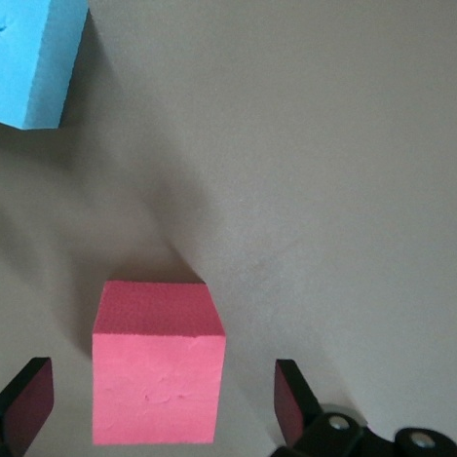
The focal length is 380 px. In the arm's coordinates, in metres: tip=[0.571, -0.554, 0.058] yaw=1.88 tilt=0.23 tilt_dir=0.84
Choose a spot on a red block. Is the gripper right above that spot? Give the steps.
Red block: at (157, 374)
Where the gripper would land: (163, 380)
Error right in the picture ≈ -0.003 m
Error up in the picture ≈ 0.008 m
Picture right, in the arm's axes = (cos(yaw), sin(yaw)) = (cos(1.88), sin(1.88)) = (-0.304, 0.953)
Picture up, in the arm's axes = (-sin(yaw), cos(yaw)) = (-0.953, -0.304)
Move = error right * picture right + error up * picture up = -0.003 * (-0.304, 0.953) + 0.008 * (-0.953, -0.304) = (-0.007, -0.005) m
Target = tip + move = (0.571, -0.554) + (-0.007, -0.005) = (0.564, -0.559) m
Distance to move = sqrt((-0.007)^2 + (-0.005)^2) = 0.009 m
Lined up (within 0.02 m)? 0.009 < 0.02, so yes
